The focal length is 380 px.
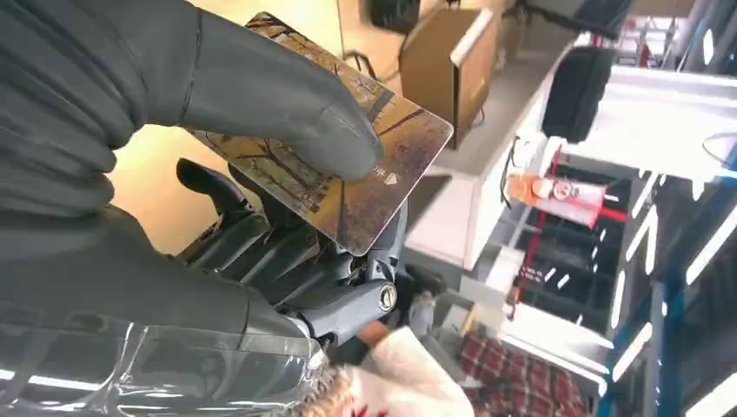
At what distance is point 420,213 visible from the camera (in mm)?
436

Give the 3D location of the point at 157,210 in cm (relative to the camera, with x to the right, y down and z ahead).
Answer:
(-22.9, -0.1, 40.5)

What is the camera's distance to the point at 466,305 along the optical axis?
116.53 inches

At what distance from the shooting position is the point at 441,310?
2.912 meters

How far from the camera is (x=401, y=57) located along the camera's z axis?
0.763 meters

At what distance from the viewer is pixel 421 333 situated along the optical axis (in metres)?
2.325

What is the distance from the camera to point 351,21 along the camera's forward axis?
23.34 inches

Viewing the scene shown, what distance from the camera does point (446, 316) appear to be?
9.508 ft

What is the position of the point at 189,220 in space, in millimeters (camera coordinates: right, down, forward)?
(-213, 11, 446)

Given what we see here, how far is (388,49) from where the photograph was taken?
2.356ft

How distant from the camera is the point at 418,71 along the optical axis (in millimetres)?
756

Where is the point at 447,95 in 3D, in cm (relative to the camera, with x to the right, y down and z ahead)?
(15.8, -23.6, 76.2)
